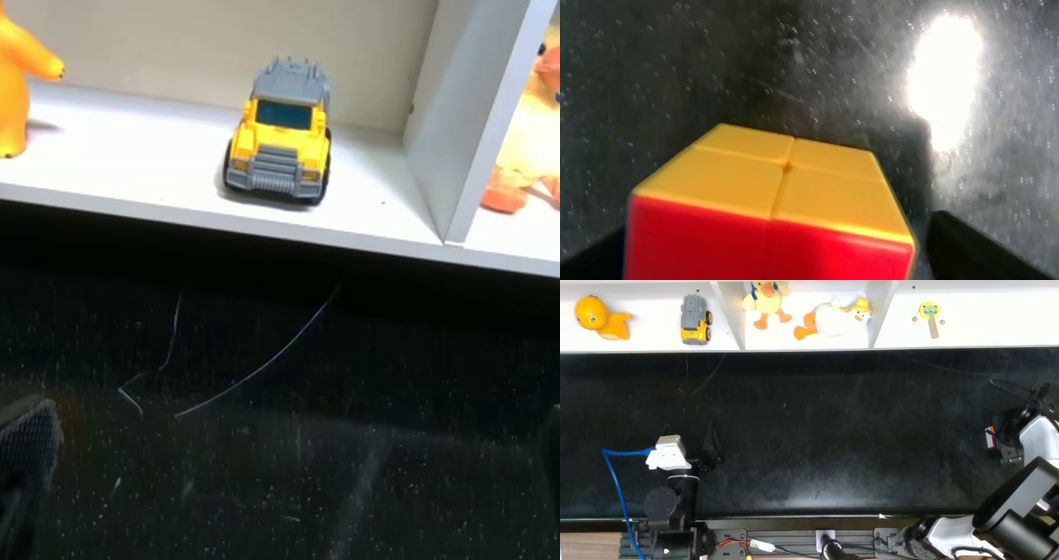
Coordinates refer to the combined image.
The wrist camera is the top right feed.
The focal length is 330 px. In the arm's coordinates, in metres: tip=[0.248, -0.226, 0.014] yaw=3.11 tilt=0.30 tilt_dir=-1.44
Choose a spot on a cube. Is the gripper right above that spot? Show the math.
Cube: at (776, 180)
Going straight down, the gripper lands at: (810, 193)
Error right in the image ~ -0.007 m
Error up in the image ~ 0.020 m
Image right, in the arm's axes = (cos(yaw), sin(yaw)) = (cos(3.11), sin(3.11)) = (-1.000, 0.032)
Image up, in the arm's axes = (-sin(yaw), cos(yaw)) = (-0.032, -1.000)
Move = error right * image right + error up * image up = -0.007 * (-1.000, 0.032) + 0.020 * (-0.032, -1.000) = (0.006, -0.020) m
New position = tip + move = (0.248, -0.226) + (0.006, -0.020) = (0.254, -0.246) m
Distance to move = sqrt(0.006**2 + (-0.020)**2) = 0.021 m
Lined up (within 0.02 m)? 0.021 >= 0.02, so no
